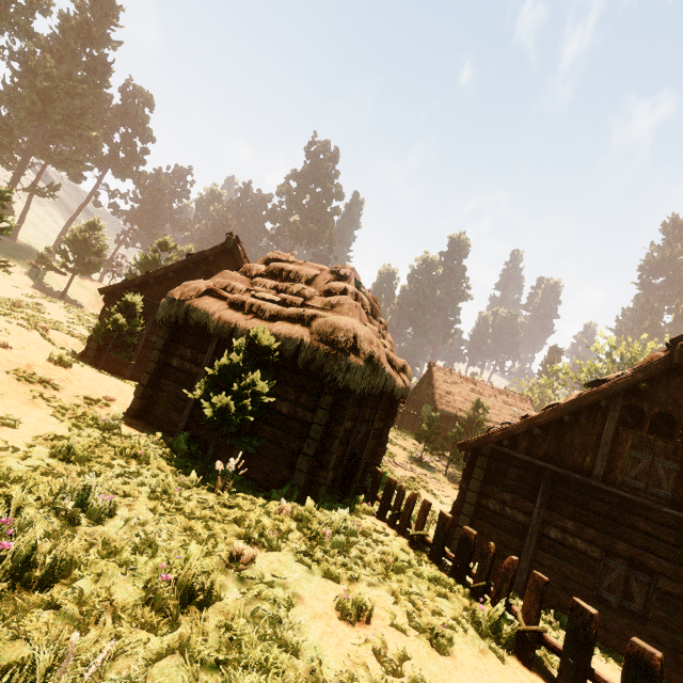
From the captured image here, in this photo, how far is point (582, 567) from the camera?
8.94m

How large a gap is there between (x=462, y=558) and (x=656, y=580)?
647 centimetres

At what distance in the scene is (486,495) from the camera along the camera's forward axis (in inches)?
411

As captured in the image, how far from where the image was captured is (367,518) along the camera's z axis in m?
7.93

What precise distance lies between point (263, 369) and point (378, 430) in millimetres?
6191

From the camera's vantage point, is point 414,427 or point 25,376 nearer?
point 25,376

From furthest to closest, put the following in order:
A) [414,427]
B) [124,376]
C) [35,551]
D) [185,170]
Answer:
[185,170]
[414,427]
[124,376]
[35,551]

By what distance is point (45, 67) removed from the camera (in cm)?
3653

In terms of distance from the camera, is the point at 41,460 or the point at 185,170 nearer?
the point at 41,460

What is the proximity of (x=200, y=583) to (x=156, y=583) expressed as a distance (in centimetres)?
65

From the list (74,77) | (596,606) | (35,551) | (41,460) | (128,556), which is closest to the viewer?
(35,551)

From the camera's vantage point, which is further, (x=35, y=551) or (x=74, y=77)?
(x=74, y=77)

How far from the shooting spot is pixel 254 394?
7.68 meters

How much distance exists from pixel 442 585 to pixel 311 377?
16.2 ft

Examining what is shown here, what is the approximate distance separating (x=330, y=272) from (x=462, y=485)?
7.90 metres

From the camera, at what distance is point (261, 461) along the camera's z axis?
852cm

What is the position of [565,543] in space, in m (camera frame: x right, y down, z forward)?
(6.04, 5.46, 9.23)

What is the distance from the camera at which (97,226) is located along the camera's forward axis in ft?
115

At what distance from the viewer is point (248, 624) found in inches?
132

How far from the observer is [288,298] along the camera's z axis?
9547mm

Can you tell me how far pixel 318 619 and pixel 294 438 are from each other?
4.64 metres

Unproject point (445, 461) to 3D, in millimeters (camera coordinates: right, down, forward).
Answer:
(9126, 10530, 29953)

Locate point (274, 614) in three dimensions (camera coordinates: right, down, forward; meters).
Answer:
(-0.70, 2.88, 3.60)
